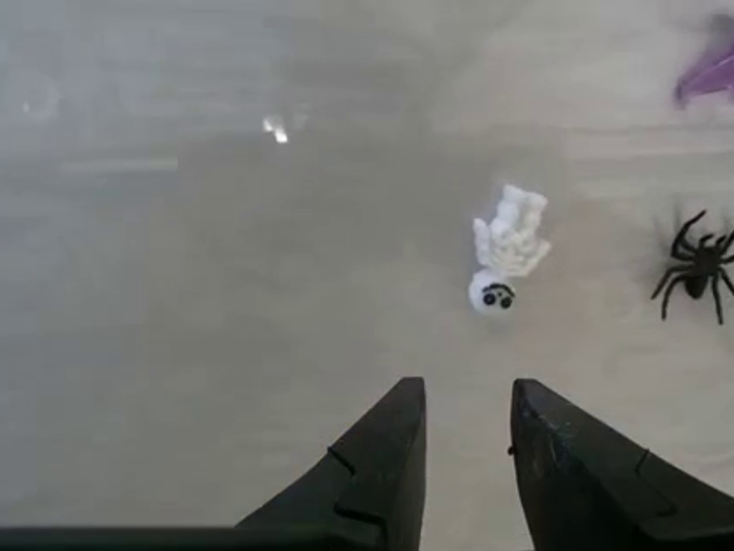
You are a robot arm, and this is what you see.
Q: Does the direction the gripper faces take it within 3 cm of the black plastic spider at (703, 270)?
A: no
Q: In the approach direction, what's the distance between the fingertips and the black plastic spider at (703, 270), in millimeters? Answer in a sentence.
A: In the pointing direction, the distance still to close between the jaws and the black plastic spider at (703, 270) is 65 mm.
